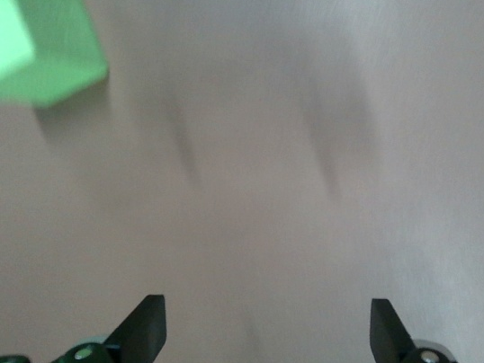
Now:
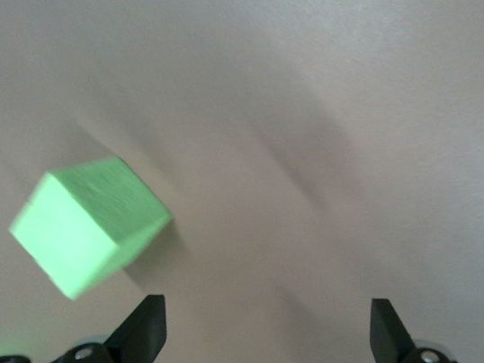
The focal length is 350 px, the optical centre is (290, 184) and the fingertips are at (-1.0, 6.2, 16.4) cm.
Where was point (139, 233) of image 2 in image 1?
[66, 61]
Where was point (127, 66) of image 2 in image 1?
out of view
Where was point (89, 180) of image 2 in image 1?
out of view
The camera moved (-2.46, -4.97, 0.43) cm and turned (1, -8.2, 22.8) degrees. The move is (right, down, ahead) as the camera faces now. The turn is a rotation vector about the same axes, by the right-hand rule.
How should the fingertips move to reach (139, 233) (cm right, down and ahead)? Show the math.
Same point in image 1: (66, 61)
Lens distortion: small
Corrected for the turn = (66, 61) rotated by (-1, 8.2, -22.8) degrees = (105, 156)
Parallax in y = 156 - 233 = -77 px
Pixels from centre = 156 - 184 = -28 px
Depth = (focal length × move down - pixels from centre × move ahead) / parallax = (350 × (-4.97) - (-28) × 0.43) / (-77) = (-1739.5 - (-12.04)) / (-77) = -1727.46 / (-77) = 22.4 cm
Right of the camera = (x - centre x) × depth / focal length = (139 - 290) × 22.4 / 350 = -9.7 cm
Down from the camera = (y - centre y) × depth / focal length = (233 - 184) × 22.4 / 350 = 3.1 cm
Offset = (right, down, depth) - fingertips = (-9.7, 3.1, 22.4) - (-1.0, 6.2, 16.4) = (-8.7, -3.1, 6.0) cm
Is that point where the fingertips would close? no
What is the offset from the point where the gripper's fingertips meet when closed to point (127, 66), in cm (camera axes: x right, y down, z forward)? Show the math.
Same point in image 1: out of view, so can't triangulate
Estimated depth ≈ 24.1 cm
Right of the camera ≈ -11.4 cm
Down from the camera ≈ -8.3 cm
Offset = (right, down, depth) - fingertips = (-11.4, -8.3, 24.1) - (-1.0, 6.2, 16.4) = (-10.4, -14.5, 7.7) cm
Is that point where the fingertips would close? no
